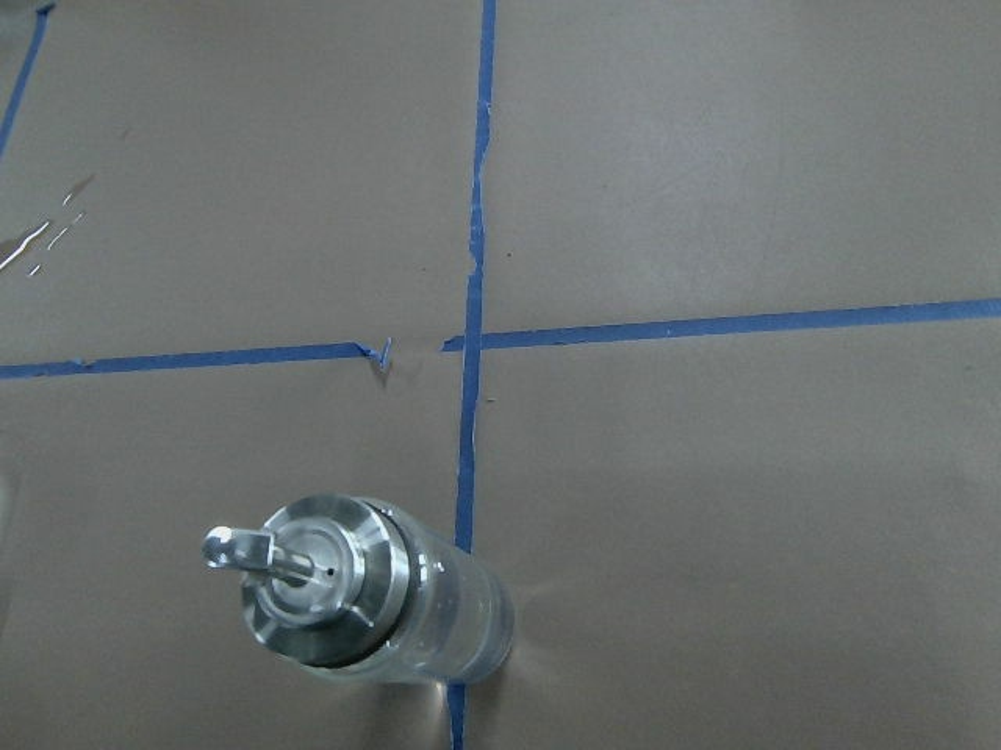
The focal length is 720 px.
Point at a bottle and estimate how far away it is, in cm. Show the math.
Pixel: (374, 611)
Endpoints: (351, 678), (366, 499)
Span in the image = sqrt((366 - 351)^2 + (678 - 499)^2) = 180 px
Real span: about 5.6 cm
Depth = focal length * real span / span in the image = 720 * 5.6 / 180 = 22.4 cm
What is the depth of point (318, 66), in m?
0.540
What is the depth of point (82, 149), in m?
0.555
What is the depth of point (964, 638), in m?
0.326
